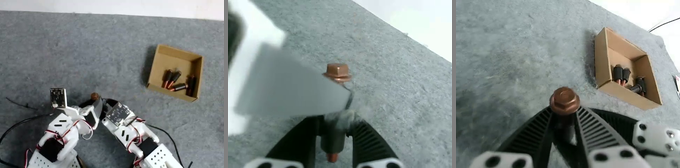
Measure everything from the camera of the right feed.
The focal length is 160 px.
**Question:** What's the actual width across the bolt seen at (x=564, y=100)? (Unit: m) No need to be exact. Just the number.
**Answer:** 0.02

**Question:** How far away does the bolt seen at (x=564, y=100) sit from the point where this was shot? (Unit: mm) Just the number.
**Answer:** 113

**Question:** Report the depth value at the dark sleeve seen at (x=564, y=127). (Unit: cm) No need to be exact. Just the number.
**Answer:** 12

